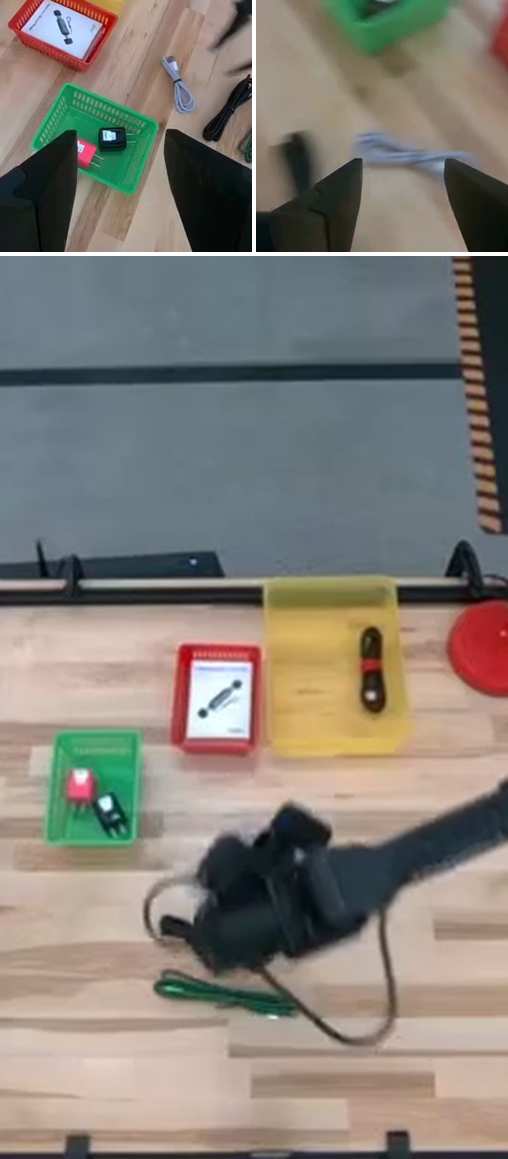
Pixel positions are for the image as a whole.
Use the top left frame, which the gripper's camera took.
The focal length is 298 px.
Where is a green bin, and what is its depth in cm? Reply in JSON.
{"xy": [50, 120], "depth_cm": 43.2}
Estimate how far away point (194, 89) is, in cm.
52.9
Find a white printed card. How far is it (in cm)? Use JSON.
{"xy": [63, 26], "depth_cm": 51.1}
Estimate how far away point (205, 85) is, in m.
0.53
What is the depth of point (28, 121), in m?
0.47
